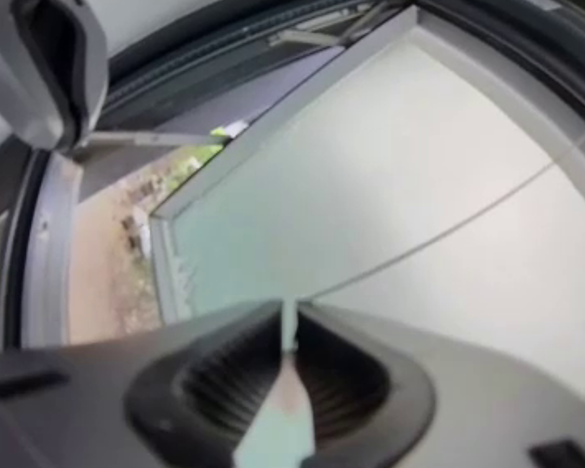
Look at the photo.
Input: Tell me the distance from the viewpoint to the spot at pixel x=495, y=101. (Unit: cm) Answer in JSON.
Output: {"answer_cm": 28}
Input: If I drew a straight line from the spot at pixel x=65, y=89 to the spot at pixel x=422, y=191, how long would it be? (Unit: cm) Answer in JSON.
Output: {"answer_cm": 40}
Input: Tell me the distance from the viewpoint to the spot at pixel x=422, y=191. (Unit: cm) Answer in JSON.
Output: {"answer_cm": 34}
